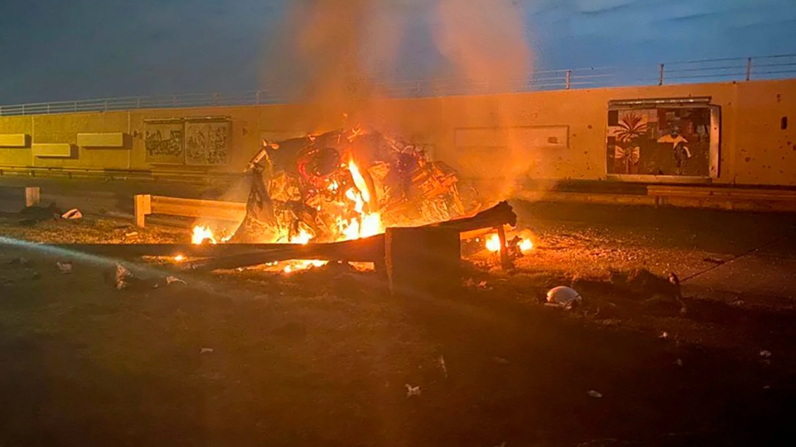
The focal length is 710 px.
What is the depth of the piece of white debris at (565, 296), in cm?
750.8
